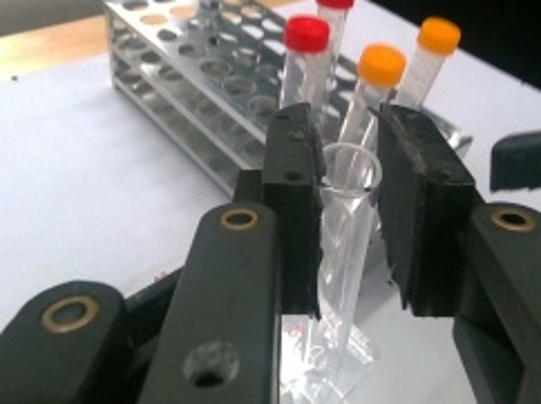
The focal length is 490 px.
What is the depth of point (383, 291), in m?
0.277
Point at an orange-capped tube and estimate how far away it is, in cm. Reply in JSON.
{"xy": [439, 36], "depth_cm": 25.0}
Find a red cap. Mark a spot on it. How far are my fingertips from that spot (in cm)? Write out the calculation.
Where the fingertips would meet: at (338, 147), depth ≈ 11.2 cm
Red cap: at (307, 27), depth ≈ 22.0 cm
Forward = object depth - fingertip depth = 22.0 - 11.2 = 10.8 cm
Right of the fingertips ≈ -0.4 cm
Down from the fingertips ≈ -5.2 cm
Distance = √(forward² + right² + down²) = √(10.8² + (-0.4)² + (-5.2)²) = 12.0 cm
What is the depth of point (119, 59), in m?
0.368
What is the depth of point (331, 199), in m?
0.098
